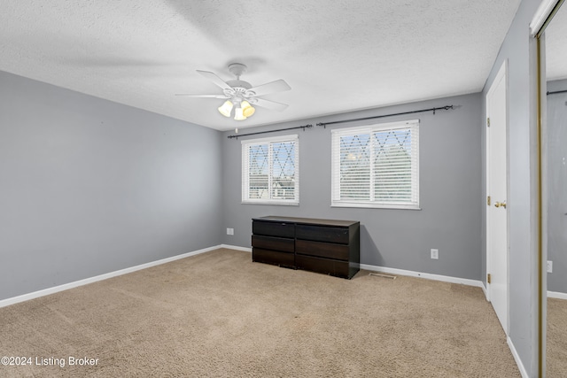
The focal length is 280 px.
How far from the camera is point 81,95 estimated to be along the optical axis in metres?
3.54

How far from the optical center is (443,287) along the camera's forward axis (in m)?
3.41

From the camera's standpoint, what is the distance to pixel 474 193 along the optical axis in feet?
11.4

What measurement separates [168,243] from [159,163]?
1.32 m

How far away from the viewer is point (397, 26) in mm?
2082

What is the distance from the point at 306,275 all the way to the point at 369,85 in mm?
2584

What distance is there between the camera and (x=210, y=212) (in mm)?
5430

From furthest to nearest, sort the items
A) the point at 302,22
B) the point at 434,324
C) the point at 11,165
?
the point at 11,165, the point at 434,324, the point at 302,22

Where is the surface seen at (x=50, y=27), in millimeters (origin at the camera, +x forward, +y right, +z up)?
(2096, -1748, 1212)

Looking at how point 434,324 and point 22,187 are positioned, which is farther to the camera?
point 22,187

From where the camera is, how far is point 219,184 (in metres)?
5.65

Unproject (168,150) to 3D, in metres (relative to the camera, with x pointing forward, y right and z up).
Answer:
(4.65, -1.91, 0.65)

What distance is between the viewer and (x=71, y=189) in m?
3.44

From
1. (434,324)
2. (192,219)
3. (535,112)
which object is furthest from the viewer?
(192,219)

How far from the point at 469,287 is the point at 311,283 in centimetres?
191

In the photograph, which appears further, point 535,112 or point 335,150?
point 335,150

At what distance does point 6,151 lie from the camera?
2.92 m

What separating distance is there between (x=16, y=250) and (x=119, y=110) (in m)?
2.08

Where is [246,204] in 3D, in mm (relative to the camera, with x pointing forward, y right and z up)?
(5363, -707, -290)

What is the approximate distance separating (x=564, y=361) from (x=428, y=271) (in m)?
2.53

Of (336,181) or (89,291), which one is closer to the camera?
(89,291)

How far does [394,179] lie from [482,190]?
3.41 ft

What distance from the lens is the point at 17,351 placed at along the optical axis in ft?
6.81
